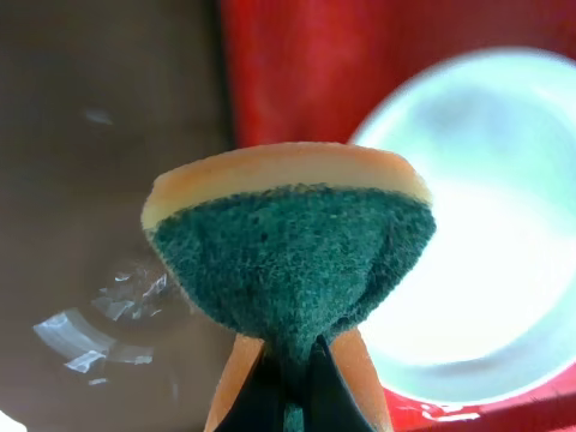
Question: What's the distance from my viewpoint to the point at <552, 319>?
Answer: 9.3 inches

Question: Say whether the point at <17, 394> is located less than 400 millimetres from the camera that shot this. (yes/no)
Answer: yes

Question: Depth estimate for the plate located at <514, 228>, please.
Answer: 8.6 inches

